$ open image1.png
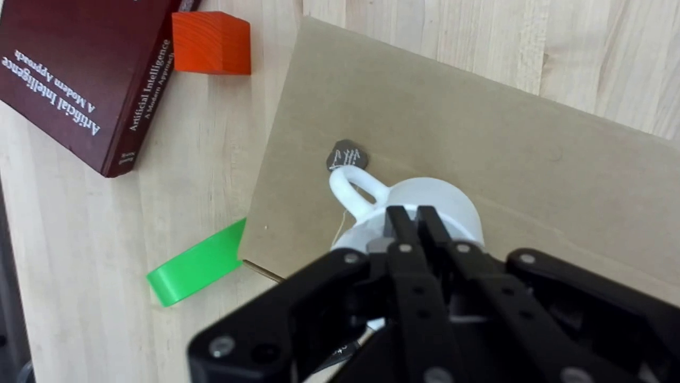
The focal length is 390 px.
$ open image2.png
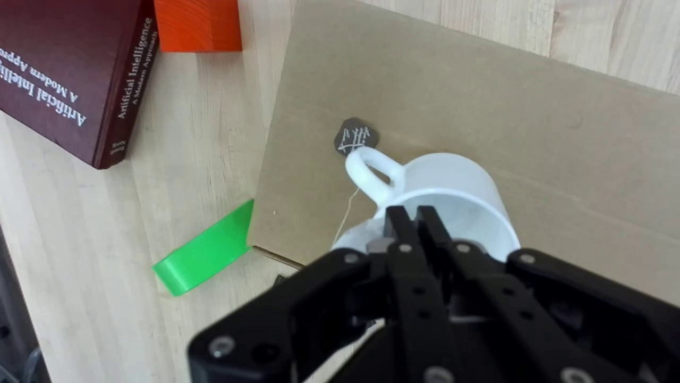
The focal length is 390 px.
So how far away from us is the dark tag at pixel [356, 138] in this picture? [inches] Approximately 11.0 inches
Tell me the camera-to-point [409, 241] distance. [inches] Approximately 5.2 inches
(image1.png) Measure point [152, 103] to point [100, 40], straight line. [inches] Approximately 3.0 inches
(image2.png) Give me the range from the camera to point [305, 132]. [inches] Approximately 11.4 inches
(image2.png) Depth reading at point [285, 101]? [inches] Approximately 11.3 inches
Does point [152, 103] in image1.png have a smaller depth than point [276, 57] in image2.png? No
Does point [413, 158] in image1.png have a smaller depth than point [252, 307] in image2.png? No
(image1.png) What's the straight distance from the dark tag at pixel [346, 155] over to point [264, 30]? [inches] Approximately 7.1 inches
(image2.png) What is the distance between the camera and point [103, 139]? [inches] Approximately 15.6 inches
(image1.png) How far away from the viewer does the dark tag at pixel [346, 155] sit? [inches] Approximately 11.4 inches
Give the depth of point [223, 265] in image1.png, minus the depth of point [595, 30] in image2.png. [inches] 3.7 inches
